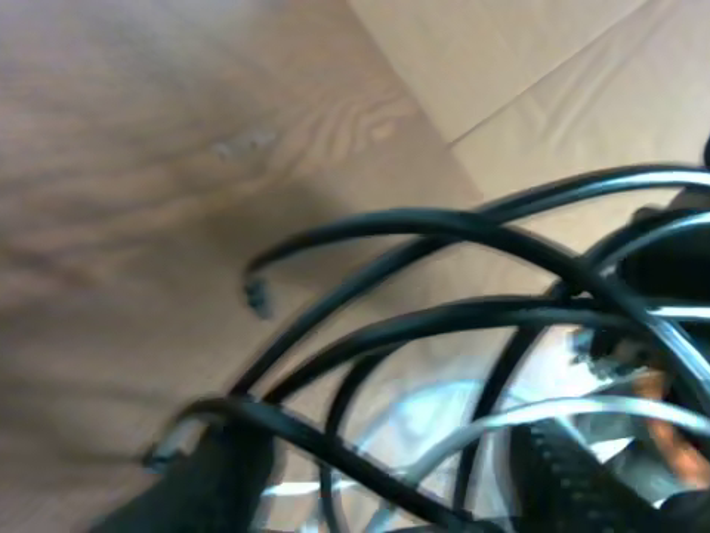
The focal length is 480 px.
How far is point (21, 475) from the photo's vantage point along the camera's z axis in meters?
0.187

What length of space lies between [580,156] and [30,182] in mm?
740

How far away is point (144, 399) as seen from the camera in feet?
0.765

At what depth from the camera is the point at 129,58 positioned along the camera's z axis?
34.3 cm

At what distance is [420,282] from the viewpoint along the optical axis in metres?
0.500

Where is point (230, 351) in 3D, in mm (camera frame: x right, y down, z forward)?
(-71, 49, 282)

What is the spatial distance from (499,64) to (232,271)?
62.2 cm

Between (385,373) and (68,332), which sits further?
(385,373)

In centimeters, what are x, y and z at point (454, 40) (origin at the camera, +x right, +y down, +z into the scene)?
(16.2, -36.3, 76.1)

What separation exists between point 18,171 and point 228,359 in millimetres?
139

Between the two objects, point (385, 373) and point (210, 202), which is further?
point (385, 373)

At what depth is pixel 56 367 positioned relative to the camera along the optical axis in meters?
0.213

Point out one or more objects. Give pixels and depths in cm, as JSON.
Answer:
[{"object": "table", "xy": [93, 178], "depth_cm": 27.4}]

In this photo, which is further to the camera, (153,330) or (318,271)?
(318,271)

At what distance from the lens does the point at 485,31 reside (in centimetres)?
73.8

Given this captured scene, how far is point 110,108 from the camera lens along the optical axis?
307mm

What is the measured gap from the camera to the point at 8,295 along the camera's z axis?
214mm

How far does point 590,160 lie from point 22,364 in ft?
2.549
